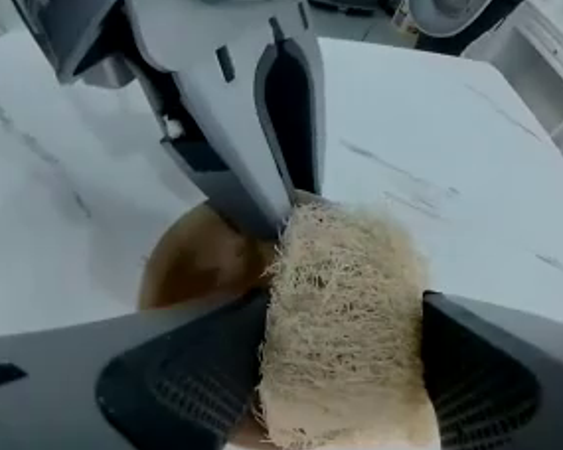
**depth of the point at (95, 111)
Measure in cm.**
roughly 21.2 centimetres

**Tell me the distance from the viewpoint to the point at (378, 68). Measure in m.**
roughly 0.305 metres

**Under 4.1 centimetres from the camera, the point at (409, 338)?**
no

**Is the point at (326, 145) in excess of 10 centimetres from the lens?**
yes

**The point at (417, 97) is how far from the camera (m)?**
roughly 0.298 metres

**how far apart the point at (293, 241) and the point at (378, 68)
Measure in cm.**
roughly 28.8 centimetres

